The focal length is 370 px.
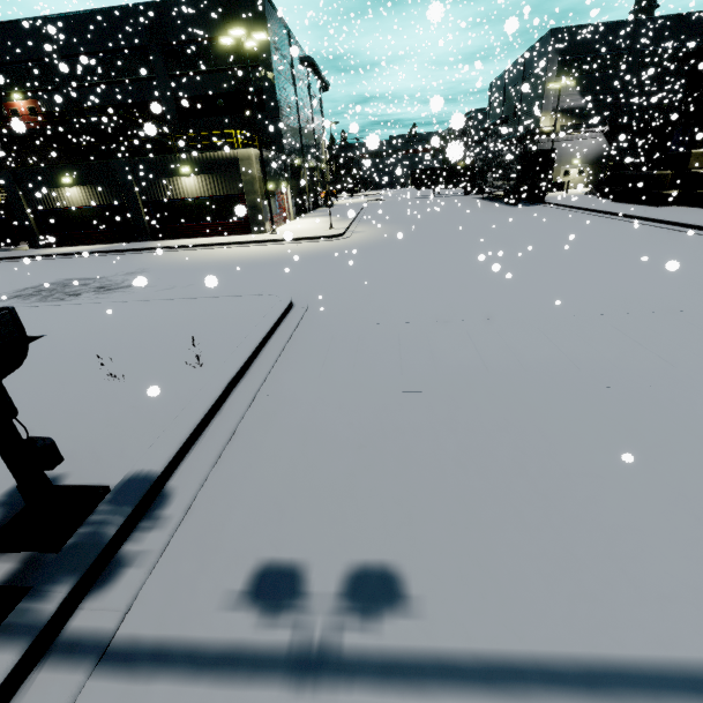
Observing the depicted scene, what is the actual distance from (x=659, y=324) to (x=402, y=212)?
93.4ft

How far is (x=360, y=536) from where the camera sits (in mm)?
3401

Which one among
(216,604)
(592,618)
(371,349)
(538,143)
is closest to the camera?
(592,618)

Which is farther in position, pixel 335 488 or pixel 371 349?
pixel 371 349

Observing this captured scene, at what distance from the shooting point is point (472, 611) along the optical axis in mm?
2733

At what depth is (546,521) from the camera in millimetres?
3376

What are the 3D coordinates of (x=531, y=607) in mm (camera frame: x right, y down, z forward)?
(1347, 1918, 2724)

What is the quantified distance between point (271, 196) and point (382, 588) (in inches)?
1098

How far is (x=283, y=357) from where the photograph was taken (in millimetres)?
7132

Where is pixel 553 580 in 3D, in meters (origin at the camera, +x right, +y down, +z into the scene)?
(1.60, 1.82, 2.89)

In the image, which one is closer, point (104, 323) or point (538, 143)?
point (104, 323)

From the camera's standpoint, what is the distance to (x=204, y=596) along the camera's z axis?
9.84ft

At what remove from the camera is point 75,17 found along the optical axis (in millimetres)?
27106

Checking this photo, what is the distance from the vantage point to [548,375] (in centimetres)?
573

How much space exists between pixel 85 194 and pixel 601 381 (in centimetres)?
3034

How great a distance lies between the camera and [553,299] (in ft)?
29.4

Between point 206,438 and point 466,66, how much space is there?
1156 cm

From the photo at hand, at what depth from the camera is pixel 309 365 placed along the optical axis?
6725 millimetres

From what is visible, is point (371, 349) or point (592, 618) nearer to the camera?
point (592, 618)

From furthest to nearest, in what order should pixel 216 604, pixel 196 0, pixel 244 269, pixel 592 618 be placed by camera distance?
pixel 196 0 → pixel 244 269 → pixel 216 604 → pixel 592 618

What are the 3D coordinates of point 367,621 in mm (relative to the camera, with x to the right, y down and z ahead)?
(121, 2019, 2733)

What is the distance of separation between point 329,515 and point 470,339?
187 inches

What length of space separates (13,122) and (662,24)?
184ft
